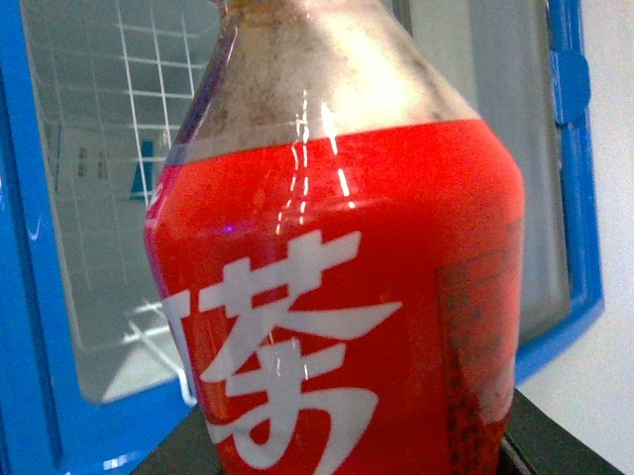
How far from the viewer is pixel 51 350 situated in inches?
8.21

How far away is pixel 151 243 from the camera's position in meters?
0.066

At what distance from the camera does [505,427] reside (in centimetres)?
6.7

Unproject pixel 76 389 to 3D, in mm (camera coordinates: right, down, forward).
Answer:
(-134, 82, 218)

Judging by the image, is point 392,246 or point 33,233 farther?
point 33,233

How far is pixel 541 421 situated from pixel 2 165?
0.242 meters

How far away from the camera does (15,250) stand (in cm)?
19.4

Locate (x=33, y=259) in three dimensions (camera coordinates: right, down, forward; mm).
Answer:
(-148, 9, 204)

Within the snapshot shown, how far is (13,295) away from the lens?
0.193 m

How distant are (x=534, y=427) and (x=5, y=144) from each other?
0.806ft

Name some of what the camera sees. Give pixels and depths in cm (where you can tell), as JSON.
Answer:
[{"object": "drink", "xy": [337, 298]}, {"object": "fridge", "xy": [29, 298], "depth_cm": 19.9}]

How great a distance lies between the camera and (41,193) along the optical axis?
0.685 ft

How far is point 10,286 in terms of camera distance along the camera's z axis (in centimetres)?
19.2

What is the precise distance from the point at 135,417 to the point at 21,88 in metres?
0.193

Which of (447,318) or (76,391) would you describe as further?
(76,391)

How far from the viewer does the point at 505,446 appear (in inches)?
2.60

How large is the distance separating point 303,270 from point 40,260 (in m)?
0.209
